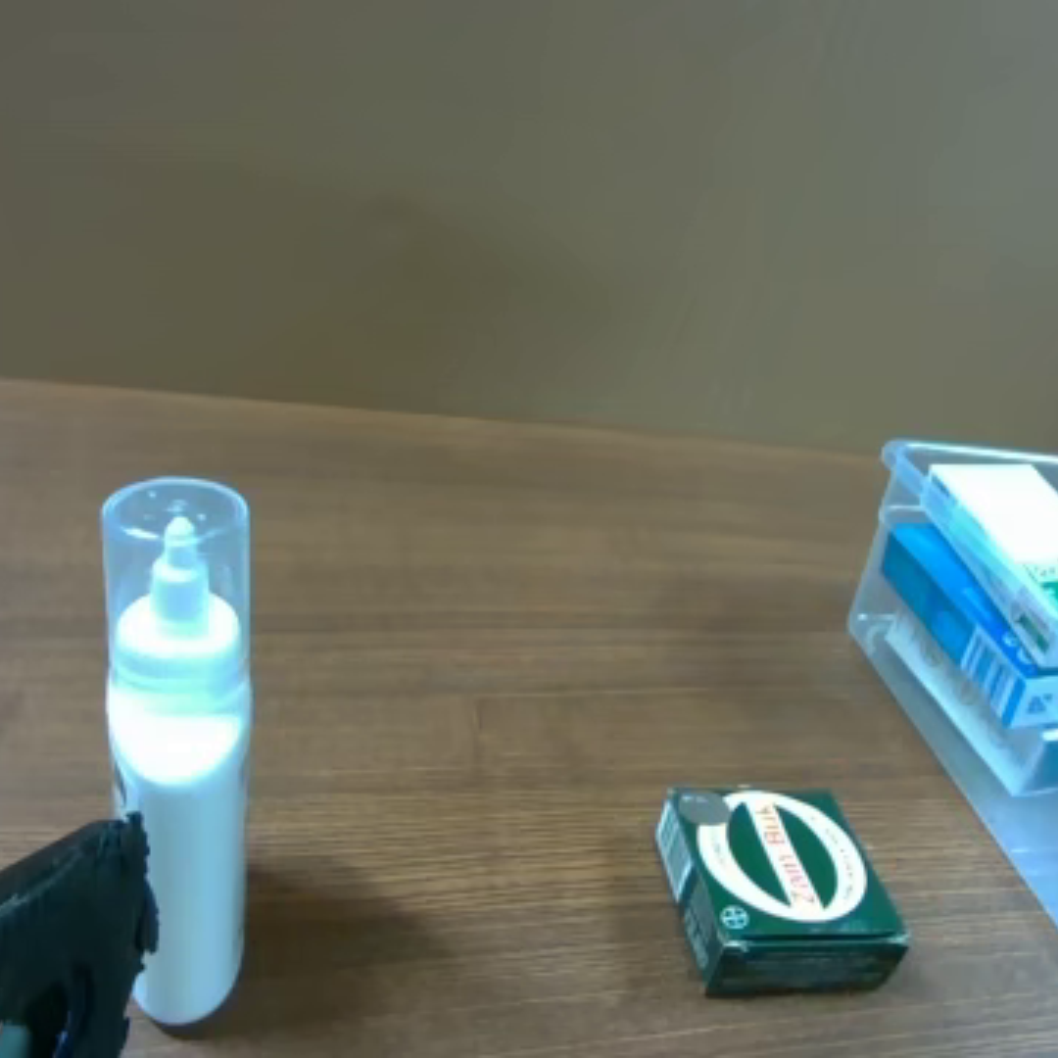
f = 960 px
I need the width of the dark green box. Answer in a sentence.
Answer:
The true width of the dark green box is 65 mm.
